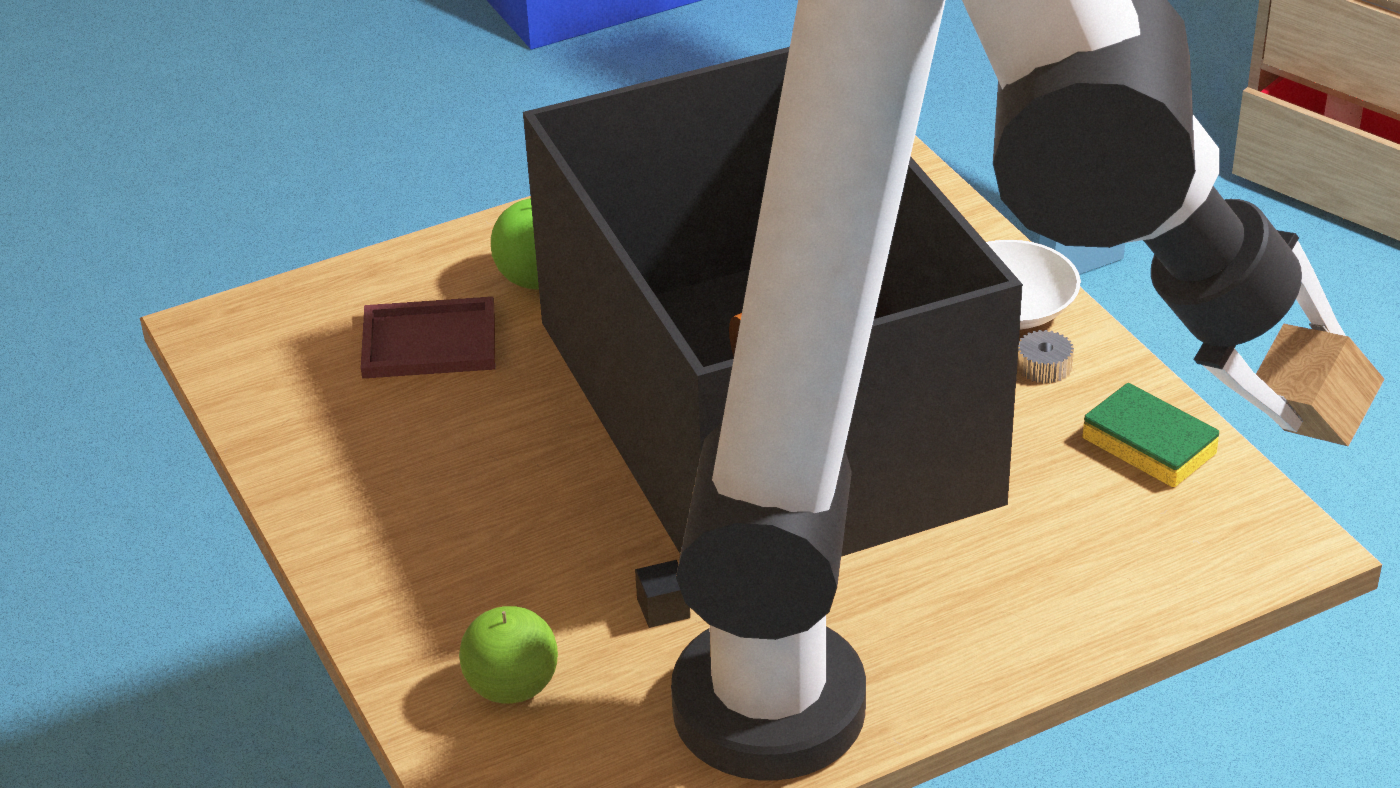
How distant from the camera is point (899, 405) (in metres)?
1.798

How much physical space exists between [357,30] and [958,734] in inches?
100.50

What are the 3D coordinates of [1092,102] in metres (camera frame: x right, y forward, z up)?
(0.206, 1.259, 0.153)

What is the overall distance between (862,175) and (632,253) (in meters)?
0.722

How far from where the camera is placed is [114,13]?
13.376 feet

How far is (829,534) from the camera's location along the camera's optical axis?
1582mm

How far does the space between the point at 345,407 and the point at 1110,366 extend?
0.651 metres

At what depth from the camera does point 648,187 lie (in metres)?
2.063

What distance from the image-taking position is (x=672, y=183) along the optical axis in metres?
2.070

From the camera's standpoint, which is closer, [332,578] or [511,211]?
[332,578]

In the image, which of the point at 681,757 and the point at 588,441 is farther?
the point at 588,441

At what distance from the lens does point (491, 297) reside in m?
2.127

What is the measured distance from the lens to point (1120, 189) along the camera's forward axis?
1.291m

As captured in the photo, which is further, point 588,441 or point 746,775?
point 588,441

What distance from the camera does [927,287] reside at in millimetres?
1929

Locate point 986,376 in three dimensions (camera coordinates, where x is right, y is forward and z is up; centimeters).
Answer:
(21.7, 181.6, 1.3)

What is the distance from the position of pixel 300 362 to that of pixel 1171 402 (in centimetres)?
74.6
